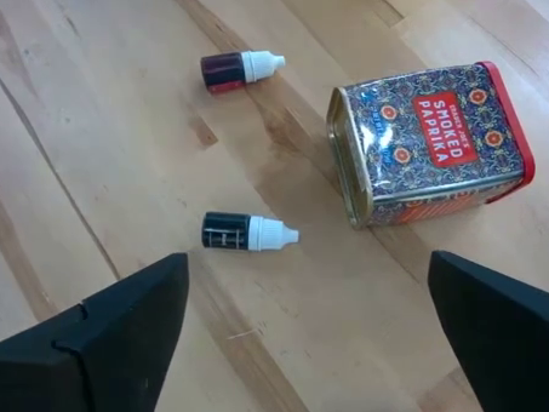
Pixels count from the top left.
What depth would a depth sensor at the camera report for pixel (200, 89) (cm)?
24.0
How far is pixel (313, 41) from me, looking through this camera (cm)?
24.9
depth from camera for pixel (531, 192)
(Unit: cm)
22.0
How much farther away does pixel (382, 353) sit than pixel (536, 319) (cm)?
12.6
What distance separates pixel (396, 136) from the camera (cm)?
18.2
